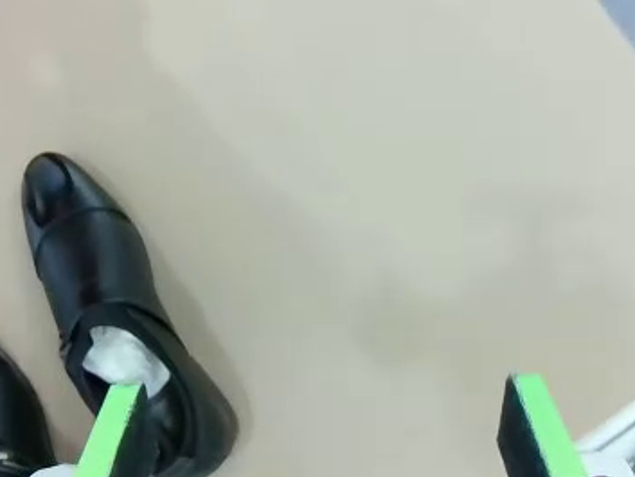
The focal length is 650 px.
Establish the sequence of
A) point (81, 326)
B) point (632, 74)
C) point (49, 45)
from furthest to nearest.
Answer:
point (49, 45) → point (632, 74) → point (81, 326)

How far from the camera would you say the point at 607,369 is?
45.3cm

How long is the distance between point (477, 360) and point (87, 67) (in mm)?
395

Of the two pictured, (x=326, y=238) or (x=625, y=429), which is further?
(x=625, y=429)

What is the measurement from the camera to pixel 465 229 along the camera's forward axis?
0.475 meters

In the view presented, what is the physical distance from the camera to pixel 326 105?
0.496 metres

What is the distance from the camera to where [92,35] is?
52.4cm

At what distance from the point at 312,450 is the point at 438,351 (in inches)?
4.65

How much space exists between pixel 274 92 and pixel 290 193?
0.081 meters

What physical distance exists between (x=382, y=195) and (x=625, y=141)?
19.7 cm

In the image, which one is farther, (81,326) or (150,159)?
(150,159)

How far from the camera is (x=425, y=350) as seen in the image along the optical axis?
46.9 centimetres

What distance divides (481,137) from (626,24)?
1157mm

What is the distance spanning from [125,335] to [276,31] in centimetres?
26.4

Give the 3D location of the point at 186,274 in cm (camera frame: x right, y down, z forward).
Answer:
(-10.0, 2.8, 49.3)

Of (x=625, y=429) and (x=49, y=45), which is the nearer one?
(x=49, y=45)

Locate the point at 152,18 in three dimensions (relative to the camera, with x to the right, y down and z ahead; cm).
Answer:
(-14.0, -18.4, 52.0)

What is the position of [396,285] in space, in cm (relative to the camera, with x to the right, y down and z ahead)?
(5.8, 3.4, 47.6)

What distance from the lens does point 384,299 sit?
0.476 meters

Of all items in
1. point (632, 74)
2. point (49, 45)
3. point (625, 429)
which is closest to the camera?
point (632, 74)

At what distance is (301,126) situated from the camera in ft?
1.628

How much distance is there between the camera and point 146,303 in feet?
1.402

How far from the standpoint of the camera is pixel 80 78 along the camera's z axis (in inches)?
20.50
